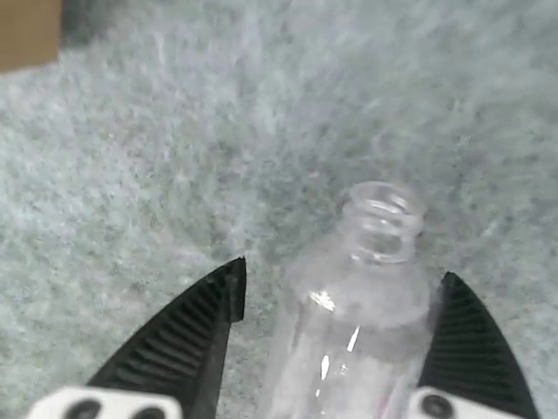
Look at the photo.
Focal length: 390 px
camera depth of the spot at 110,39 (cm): 10.6
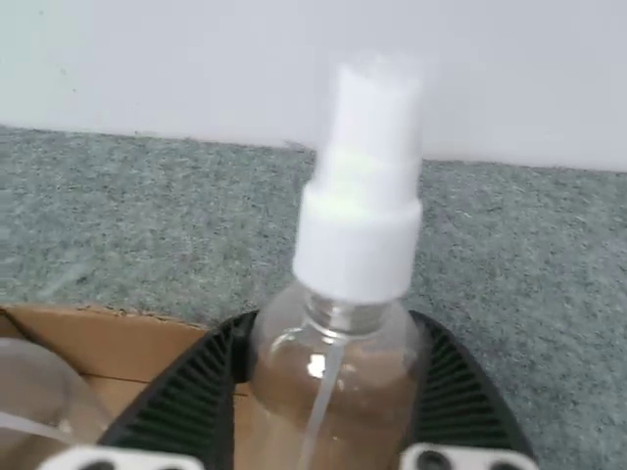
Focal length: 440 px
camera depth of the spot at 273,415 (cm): 10.9
